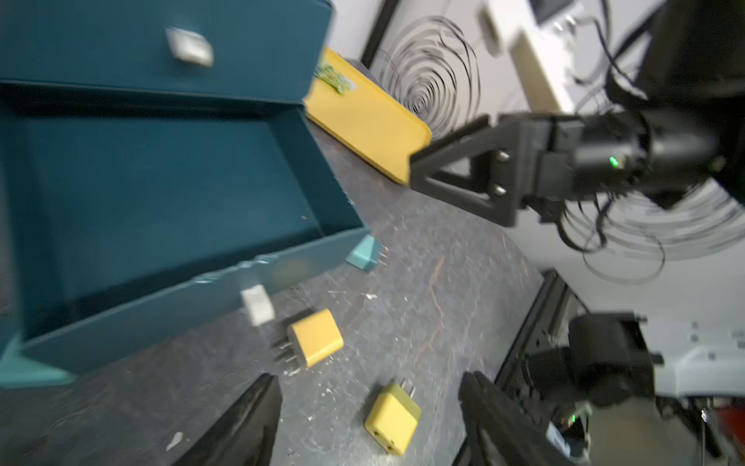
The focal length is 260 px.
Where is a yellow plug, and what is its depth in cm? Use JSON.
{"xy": [391, 423], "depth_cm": 25.0}
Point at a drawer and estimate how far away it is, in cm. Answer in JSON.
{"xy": [78, 42], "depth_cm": 13.1}
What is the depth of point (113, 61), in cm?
14.3
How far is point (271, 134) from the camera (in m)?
0.293
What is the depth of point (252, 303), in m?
0.169
